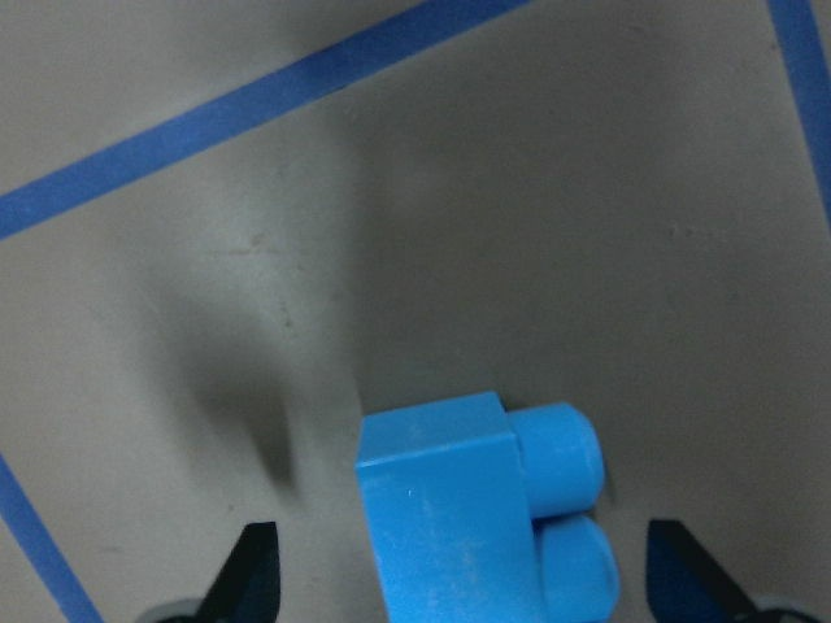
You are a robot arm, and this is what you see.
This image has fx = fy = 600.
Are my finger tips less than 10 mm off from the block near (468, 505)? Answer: No
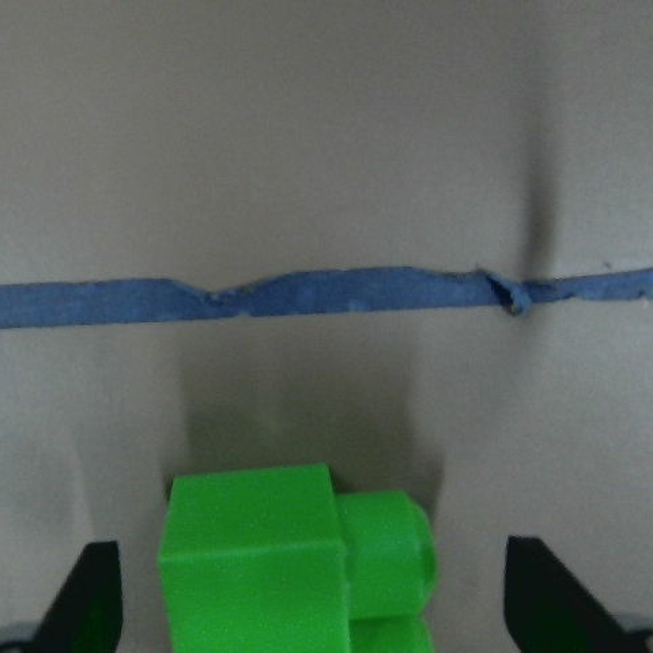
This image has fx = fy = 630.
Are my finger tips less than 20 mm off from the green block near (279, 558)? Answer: No
